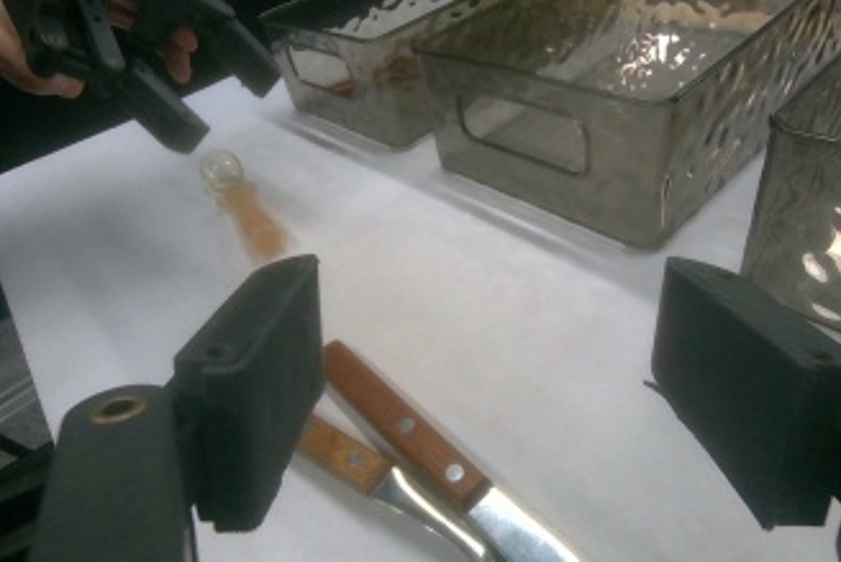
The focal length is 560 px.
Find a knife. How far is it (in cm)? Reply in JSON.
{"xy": [519, 527], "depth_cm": 16.6}
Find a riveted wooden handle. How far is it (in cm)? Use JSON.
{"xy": [439, 465], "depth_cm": 18.0}
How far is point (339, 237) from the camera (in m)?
0.316
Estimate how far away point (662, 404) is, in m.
0.200
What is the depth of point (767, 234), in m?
0.203
